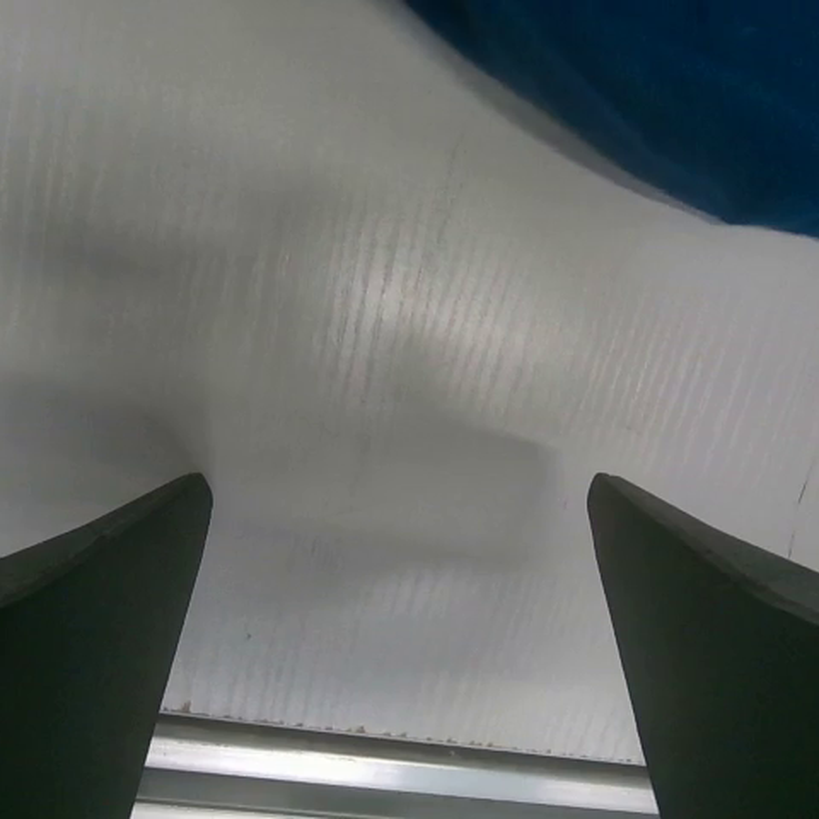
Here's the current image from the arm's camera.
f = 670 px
Prompt: How far from the camera would you say the blue cloth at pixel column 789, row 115 is? (in cm) Round it.
Response: 16 centimeters.

Prompt: Determine the left-right offset of the blue cloth from the fingertips. (in cm) Round it.
Response: Right by 10 centimeters.

